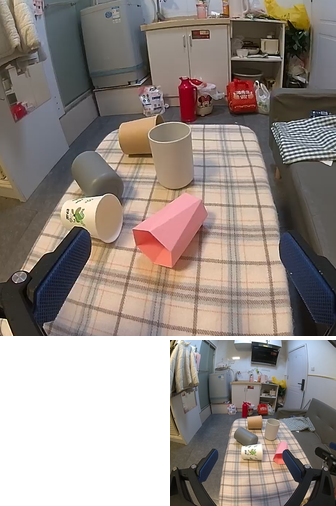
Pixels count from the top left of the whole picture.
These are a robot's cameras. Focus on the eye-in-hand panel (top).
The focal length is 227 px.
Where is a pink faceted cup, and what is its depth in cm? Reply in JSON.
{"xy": [171, 230], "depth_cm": 26.8}
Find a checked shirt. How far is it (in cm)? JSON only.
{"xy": [333, 138], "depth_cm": 78.1}
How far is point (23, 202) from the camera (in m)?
1.140
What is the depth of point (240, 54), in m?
1.825
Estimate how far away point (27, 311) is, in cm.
4.6
